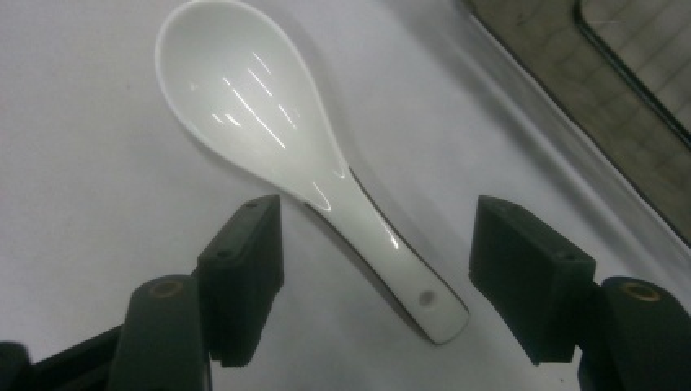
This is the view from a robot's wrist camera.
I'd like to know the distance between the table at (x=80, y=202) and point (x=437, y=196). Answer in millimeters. Approximately 126 millimetres.
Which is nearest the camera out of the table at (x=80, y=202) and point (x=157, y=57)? Point (x=157, y=57).
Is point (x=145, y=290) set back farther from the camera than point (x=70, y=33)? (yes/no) No.
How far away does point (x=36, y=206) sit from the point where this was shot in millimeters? Approximately 123 millimetres.
